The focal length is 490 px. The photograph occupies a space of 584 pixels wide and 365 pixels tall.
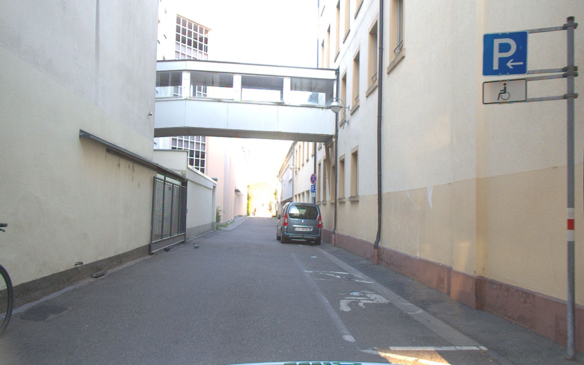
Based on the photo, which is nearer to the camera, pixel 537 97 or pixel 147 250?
pixel 537 97

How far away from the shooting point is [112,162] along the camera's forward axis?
9589 millimetres

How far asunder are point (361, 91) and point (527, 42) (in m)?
11.5

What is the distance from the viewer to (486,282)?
6.69 meters

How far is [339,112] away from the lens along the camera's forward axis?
1807 centimetres

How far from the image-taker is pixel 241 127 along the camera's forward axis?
20.4 m

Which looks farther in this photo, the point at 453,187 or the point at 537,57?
the point at 453,187

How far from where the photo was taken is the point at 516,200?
604cm

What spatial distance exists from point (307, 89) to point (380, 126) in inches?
412

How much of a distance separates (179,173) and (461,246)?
13.7 metres

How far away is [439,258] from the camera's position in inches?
338

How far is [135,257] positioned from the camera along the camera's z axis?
448 inches

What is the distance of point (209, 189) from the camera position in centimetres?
2744

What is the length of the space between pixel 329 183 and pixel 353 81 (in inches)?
261

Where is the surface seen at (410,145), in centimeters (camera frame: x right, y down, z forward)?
(243, -69, 1047)

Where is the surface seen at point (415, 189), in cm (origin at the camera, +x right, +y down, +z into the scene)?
(243, 20, 1010)

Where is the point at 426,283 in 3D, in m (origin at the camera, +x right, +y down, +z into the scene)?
(2.41, 1.85, 9.13)

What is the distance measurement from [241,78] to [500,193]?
51.2ft

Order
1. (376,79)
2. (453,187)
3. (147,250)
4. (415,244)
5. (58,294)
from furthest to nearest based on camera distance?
(376,79) → (147,250) → (415,244) → (453,187) → (58,294)

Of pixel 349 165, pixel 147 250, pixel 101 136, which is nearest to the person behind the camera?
pixel 101 136

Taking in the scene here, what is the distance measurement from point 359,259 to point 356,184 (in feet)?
10.5

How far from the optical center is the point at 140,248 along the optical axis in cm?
1190
